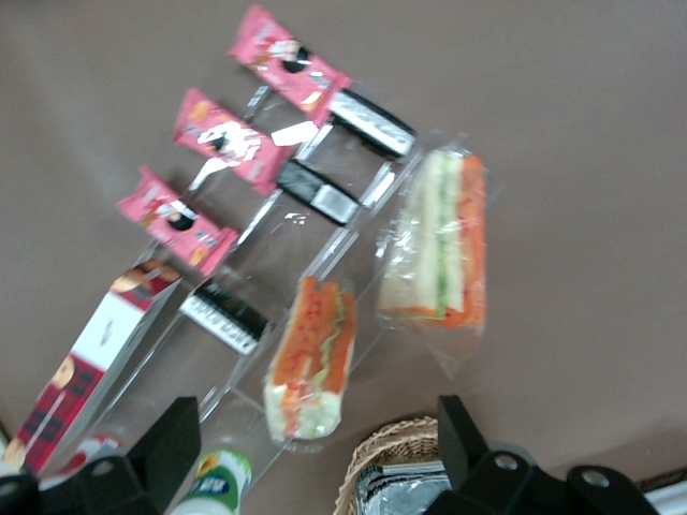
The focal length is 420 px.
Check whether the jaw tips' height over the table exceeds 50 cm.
no

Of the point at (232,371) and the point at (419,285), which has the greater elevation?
the point at (419,285)

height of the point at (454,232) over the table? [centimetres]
21.0 cm

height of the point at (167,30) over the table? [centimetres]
0.0 cm

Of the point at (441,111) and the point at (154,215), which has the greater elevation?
the point at (154,215)

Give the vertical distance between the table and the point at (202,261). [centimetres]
6.2 cm

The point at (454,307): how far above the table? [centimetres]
24.4 cm

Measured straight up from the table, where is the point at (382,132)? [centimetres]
14.3 cm

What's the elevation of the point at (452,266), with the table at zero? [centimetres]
22.7 cm

